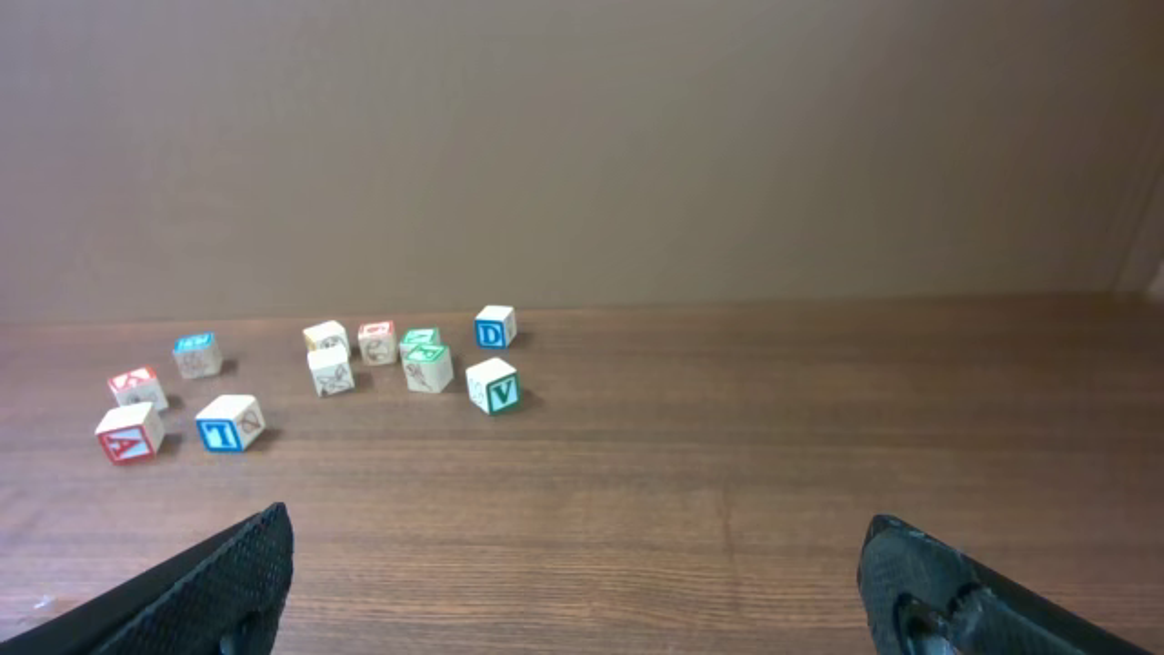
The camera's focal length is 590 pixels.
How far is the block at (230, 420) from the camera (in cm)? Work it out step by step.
Real size ≈ 4.1 cm
Opposite edges: (230, 395), (230, 452)
Size in the image = 452 - 395 = 57 px
Depth = focal length * real size / size in the image = 590 * 4.1 / 57 = 42.4 cm
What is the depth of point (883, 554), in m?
0.088
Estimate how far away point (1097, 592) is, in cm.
28.4
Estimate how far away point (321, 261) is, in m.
0.622
